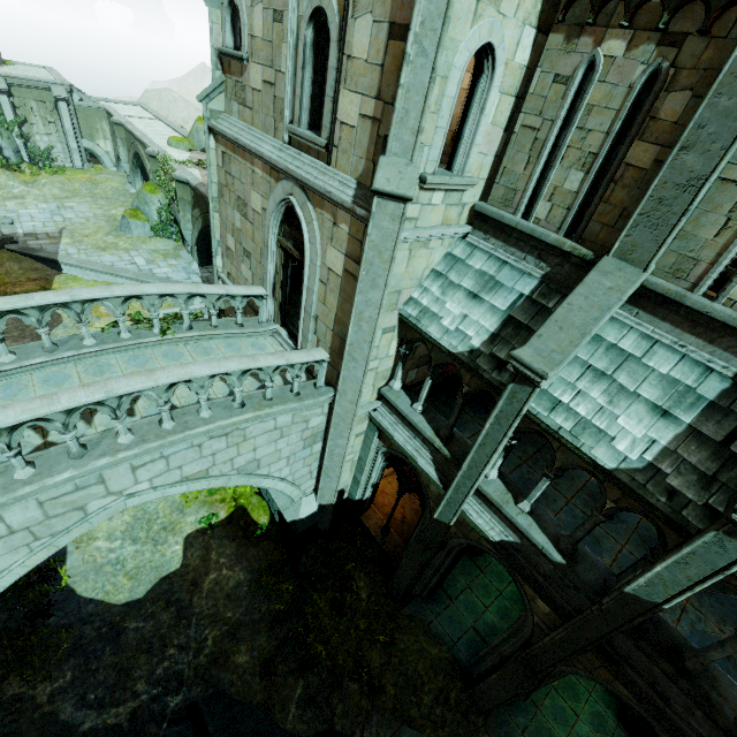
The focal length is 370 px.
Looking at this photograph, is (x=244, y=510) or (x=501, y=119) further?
(x=244, y=510)

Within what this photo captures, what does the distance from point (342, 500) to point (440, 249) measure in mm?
9087

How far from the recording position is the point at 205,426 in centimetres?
697

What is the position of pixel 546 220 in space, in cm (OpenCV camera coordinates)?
(330, -275, 684)

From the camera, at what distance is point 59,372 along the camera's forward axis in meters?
7.62

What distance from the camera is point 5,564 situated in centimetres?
614

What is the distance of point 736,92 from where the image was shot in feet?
14.8

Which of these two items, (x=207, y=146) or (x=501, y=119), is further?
(x=207, y=146)

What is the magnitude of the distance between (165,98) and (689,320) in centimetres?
9981

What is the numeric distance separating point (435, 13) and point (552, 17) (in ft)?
9.36

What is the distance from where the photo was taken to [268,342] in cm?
1054

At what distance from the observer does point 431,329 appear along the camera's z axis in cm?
780

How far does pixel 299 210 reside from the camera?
26.4ft

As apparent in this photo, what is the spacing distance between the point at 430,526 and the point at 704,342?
22.7ft

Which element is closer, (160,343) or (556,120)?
(556,120)

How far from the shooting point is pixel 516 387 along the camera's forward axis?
648 cm

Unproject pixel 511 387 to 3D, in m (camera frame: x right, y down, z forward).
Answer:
(2.55, 0.34, 6.55)

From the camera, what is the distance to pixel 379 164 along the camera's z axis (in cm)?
583

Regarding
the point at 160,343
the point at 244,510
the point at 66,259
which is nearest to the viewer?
the point at 160,343

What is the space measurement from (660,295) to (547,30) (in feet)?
16.1

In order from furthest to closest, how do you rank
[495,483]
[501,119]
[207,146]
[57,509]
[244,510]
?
1. [244,510]
2. [207,146]
3. [495,483]
4. [501,119]
5. [57,509]

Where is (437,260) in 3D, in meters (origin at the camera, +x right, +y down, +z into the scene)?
(1.52, -2.39, 8.16)

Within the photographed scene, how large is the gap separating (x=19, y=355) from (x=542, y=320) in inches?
404
